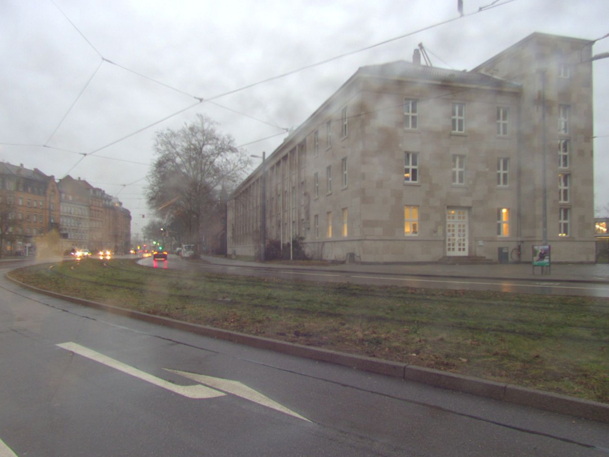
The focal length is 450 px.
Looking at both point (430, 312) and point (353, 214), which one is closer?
point (430, 312)

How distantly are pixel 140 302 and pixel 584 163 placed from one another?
1289 inches

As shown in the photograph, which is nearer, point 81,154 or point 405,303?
point 405,303

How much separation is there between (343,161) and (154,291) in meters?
21.0

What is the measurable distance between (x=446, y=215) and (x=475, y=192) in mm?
2863

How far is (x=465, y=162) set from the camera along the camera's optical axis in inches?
1254

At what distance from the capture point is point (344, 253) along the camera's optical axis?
105 ft

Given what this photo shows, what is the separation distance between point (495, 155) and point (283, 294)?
80.7 ft

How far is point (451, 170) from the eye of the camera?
1238 inches

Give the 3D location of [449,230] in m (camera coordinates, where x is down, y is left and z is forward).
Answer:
(0.18, -9.95, 31.52)

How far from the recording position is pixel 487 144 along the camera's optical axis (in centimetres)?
3230

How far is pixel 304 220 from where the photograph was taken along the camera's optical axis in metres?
42.6

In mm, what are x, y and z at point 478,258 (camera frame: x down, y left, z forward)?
(1938, -11535, 30433)

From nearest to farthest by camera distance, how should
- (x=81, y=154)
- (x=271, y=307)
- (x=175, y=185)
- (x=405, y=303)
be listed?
(x=271, y=307) → (x=405, y=303) → (x=81, y=154) → (x=175, y=185)

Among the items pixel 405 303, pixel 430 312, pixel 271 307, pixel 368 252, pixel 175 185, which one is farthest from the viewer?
pixel 175 185

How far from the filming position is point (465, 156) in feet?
104

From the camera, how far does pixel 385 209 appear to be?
97.7 ft

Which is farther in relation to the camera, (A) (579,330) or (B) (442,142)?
(B) (442,142)

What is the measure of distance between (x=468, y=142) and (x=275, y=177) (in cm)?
2644

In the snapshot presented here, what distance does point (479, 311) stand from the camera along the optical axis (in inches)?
391

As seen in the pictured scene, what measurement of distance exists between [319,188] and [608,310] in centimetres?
2841

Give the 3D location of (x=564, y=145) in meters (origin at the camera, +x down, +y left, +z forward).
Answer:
(-5.74, -18.43, 33.03)

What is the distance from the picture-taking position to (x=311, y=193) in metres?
39.6
